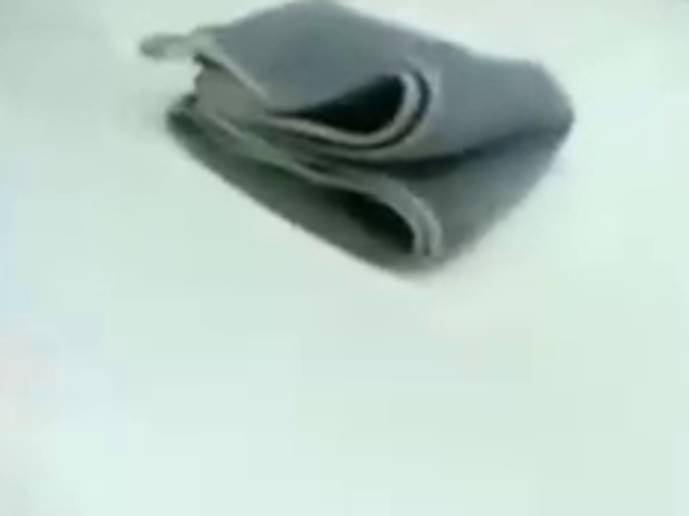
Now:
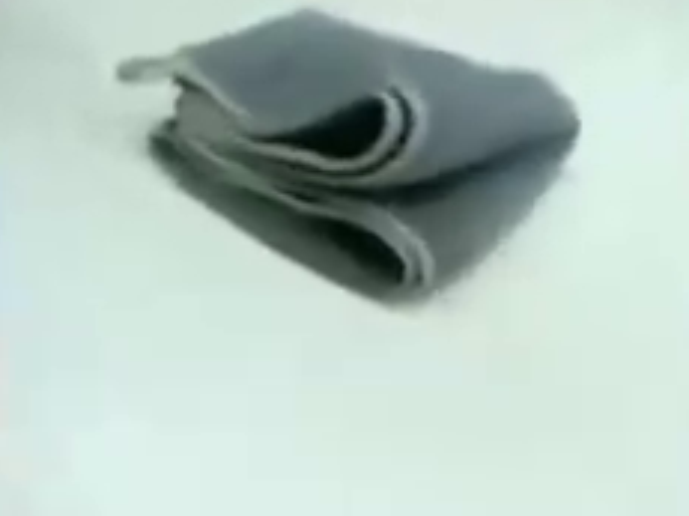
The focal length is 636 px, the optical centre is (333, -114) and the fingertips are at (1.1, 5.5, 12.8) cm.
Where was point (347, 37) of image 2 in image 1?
[357, 24]
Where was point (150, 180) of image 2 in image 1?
[167, 153]
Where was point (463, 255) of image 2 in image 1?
[467, 231]
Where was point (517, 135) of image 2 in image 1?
[514, 123]
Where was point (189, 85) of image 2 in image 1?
[209, 62]
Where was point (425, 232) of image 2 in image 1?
[436, 205]
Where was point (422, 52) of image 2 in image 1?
[428, 41]
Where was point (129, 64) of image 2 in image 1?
[152, 40]
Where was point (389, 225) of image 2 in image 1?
[402, 197]
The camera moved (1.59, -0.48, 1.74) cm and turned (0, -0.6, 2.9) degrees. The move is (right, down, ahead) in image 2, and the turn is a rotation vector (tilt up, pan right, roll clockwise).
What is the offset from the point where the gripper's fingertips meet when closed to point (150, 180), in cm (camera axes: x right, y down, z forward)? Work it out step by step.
In image 1: (167, 153)
Lens distortion: too large to triangulate
Depth: about 29.7 cm
Right of the camera: about -9.6 cm
Down from the camera: about 15.4 cm
From the fingertips = (right, down, depth) - fingertips = (-9.6, 15.4, 29.7) - (1.1, 5.5, 12.8) = (-10.7, 9.9, 16.9) cm
Between the fingers? no
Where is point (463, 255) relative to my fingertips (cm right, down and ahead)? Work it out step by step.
In image 1: (467, 231)
Lens distortion: too large to triangulate
Depth: about 24.0 cm
Right of the camera: about 5.7 cm
Down from the camera: about 16.1 cm
From the fingertips = (right, down, depth) - fingertips = (5.7, 16.1, 24.0) - (1.1, 5.5, 12.8) = (4.6, 10.6, 11.2) cm
Between the fingers? no
